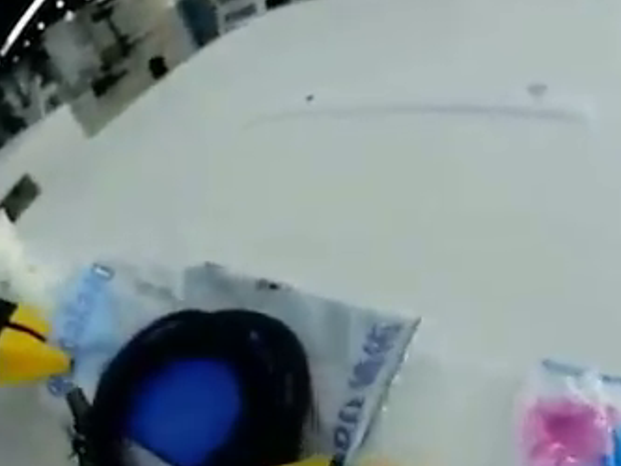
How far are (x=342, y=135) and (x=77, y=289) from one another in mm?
210

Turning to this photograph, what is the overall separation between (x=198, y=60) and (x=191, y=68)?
0.145 feet

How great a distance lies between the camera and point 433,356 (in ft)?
0.469

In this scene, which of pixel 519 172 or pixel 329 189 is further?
pixel 329 189

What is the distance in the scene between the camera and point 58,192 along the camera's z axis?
0.514 meters

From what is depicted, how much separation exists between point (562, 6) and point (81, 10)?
17.741 feet

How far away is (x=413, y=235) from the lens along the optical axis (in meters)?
0.192

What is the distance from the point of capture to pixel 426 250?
0.182 metres

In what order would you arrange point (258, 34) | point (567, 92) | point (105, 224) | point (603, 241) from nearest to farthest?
1. point (603, 241)
2. point (567, 92)
3. point (105, 224)
4. point (258, 34)

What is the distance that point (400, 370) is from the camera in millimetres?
144

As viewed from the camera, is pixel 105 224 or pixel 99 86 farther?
pixel 99 86

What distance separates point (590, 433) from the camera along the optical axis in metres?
0.094

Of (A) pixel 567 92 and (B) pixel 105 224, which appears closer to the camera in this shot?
(A) pixel 567 92

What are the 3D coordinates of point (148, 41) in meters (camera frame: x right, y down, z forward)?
(-2.071, -2.488, 4.337)

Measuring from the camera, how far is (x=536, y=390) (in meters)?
0.117

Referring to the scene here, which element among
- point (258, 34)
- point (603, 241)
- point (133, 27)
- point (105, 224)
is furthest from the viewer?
point (133, 27)

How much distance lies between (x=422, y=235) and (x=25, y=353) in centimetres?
22.1

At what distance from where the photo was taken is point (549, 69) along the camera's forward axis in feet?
0.895

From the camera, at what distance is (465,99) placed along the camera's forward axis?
0.271 m

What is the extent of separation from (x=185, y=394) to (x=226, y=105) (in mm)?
364

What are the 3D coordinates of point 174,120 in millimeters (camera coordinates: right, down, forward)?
(-178, -152, 486)

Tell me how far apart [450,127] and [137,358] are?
0.767ft

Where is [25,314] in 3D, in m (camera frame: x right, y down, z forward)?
(-0.176, 0.042, 0.193)
